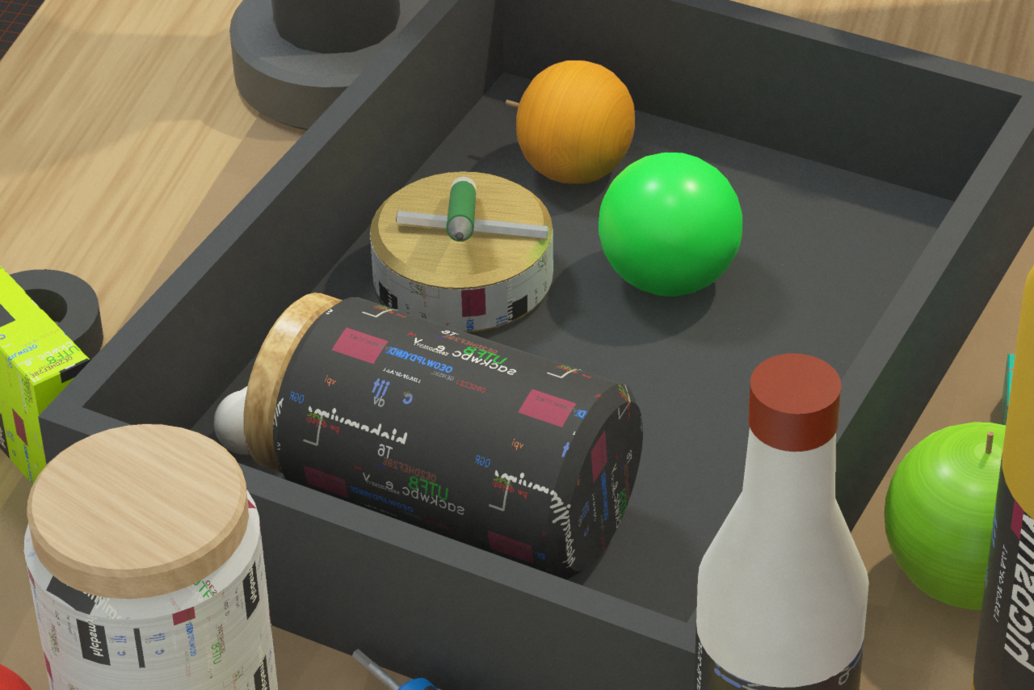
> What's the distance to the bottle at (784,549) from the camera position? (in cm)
Approx. 95 cm
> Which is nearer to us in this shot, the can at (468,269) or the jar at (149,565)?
The jar
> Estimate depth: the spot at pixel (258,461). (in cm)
Approx. 120 cm
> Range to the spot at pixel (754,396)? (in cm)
Approx. 92 cm
